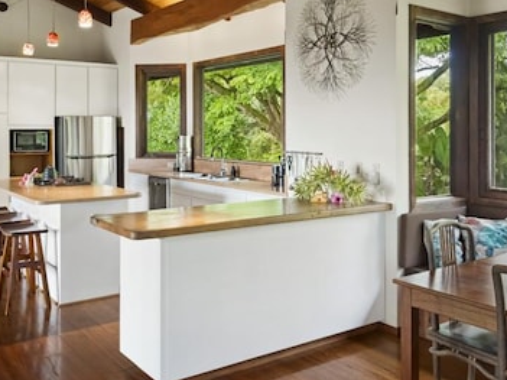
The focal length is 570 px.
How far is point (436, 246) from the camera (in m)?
2.897
